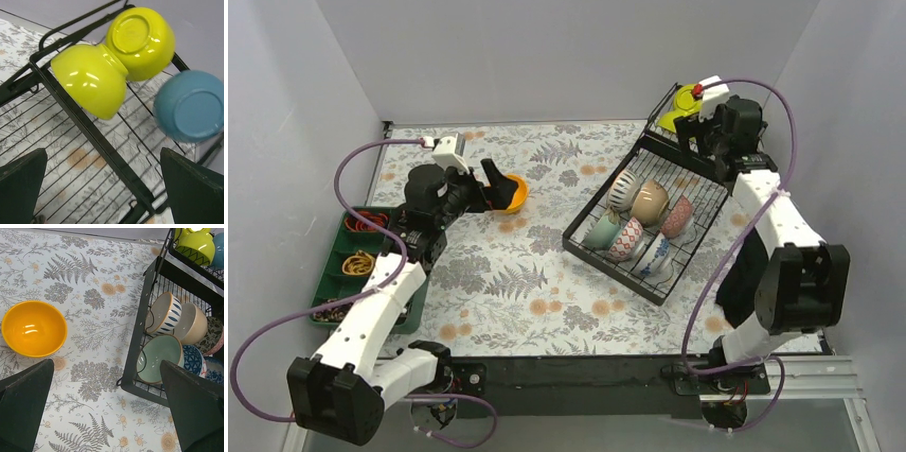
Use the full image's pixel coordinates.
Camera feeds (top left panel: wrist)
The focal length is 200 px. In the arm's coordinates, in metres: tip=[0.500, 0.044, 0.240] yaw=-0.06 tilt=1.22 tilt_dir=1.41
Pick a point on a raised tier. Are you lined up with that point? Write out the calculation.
Raised tier: at (94, 134)
Spot straight below the gripper: (69, 178)
Gap right in the picture ≈ 0.016 m
Gap up in the picture ≈ 0.045 m
Picture right, in the arm's axes = (cos(yaw), sin(yaw)) = (cos(-0.06), sin(-0.06)) = (0.998, -0.060)
Picture up, in the arm's axes = (-sin(yaw), cos(yaw)) = (0.060, 0.998)
Move = gap right × picture right + gap up × picture up = 0.016 × (0.998, -0.060) + 0.045 × (0.060, 0.998) = (0.019, 0.044) m
Goal = tip + move = (0.500, 0.044) + (0.019, 0.044) = (0.519, 0.088) m
Distance to move = √(0.019² + 0.044²) = 0.048 m
Lined up (within 0.02 m)? 0.048 ≥ 0.02, so no
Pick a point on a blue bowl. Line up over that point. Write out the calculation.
Blue bowl: at (192, 106)
Spot straight below the gripper: (69, 178)
Gap right in the picture ≈ 0.149 m
Gap up in the picture ≈ 0.089 m
Picture right, in the arm's axes = (cos(yaw), sin(yaw)) = (cos(-0.06), sin(-0.06)) = (0.998, -0.060)
Picture up, in the arm's axes = (-sin(yaw), cos(yaw)) = (0.060, 0.998)
Move = gap right × picture right + gap up × picture up = 0.149 × (0.998, -0.060) + 0.089 × (0.060, 0.998) = (0.154, 0.080) m
Goal = tip + move = (0.500, 0.044) + (0.154, 0.080) = (0.654, 0.124) m
Distance to move = √(0.154² + 0.080²) = 0.174 m
Lined up to begin with (within 0.02 m)? 0.174 ≥ 0.02, so no
